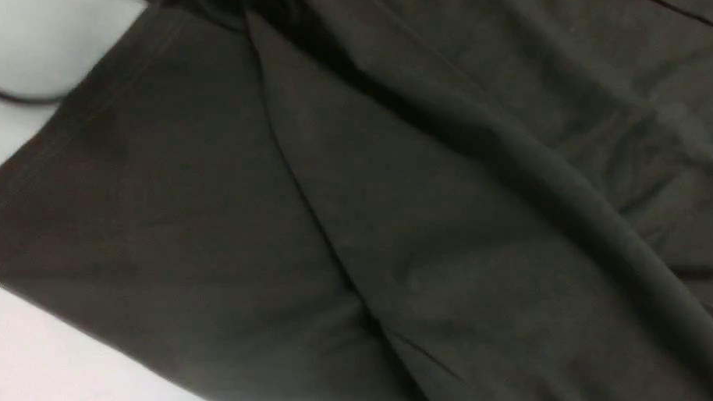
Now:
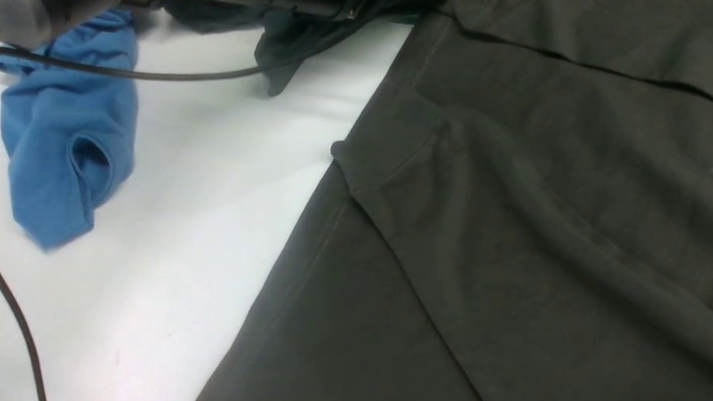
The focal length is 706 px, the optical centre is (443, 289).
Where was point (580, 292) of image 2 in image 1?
[431, 121]
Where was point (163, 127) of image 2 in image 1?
out of view
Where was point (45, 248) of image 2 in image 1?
out of view
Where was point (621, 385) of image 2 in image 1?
[457, 207]
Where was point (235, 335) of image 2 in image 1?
[43, 123]
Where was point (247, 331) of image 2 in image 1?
[58, 120]
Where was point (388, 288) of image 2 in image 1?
[229, 96]
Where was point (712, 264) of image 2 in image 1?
[560, 109]
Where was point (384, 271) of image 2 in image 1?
[227, 79]
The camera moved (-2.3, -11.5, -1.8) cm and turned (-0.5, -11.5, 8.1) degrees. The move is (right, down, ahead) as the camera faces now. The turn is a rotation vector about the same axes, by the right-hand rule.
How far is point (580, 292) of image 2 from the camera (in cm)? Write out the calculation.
Same point in image 1: (431, 121)
Lens distortion: small
With the camera's turn undone = (431, 121) rotated by (0.5, 11.5, -8.1) degrees = (549, 105)
Shift in y = 105 - 292 = -187 px
Pixels from centre = 105 - 289 = -184 px
Depth = (focal length × move down - pixels from centre × move ahead) / shift = (706 × (-11.5) - (-184) × (-1.8)) / (-187) = (-8119 - 331.2) / (-187) = -8450.2 / (-187) = 45.2 cm
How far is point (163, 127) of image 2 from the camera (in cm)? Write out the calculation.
Same point in image 1: out of view, so can't triangulate
Depth ≈ 63.3 cm
